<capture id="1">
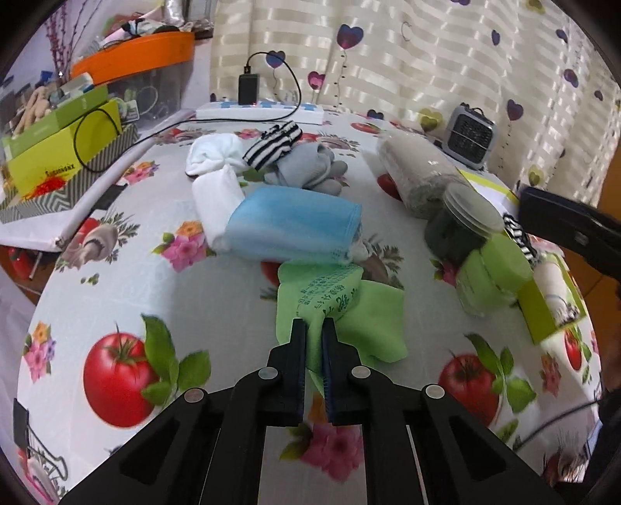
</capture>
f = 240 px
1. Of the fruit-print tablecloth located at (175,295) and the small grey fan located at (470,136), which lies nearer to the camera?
fruit-print tablecloth
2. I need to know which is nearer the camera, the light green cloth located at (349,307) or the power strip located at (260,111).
light green cloth
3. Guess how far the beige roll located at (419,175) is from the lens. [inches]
8.3
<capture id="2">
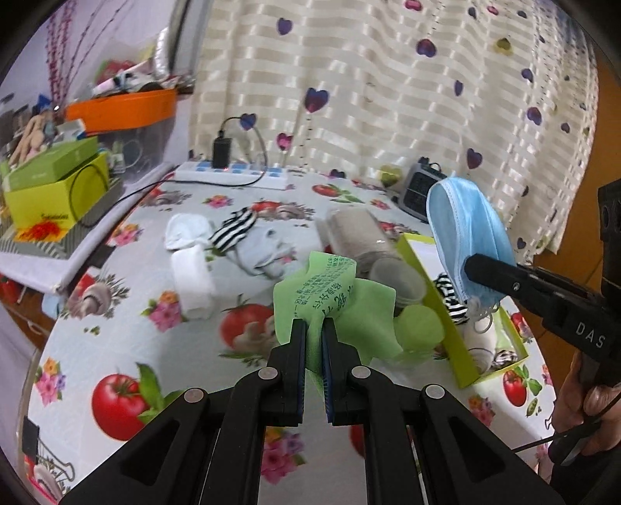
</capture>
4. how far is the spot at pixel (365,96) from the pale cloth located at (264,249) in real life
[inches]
18.4
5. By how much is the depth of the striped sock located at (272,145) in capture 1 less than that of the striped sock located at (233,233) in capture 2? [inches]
2.6
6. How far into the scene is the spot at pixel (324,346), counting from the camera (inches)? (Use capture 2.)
3.7
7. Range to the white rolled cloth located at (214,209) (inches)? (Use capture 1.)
7.5
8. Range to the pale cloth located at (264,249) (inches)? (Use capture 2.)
10.6
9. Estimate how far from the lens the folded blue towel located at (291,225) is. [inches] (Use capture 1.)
5.5
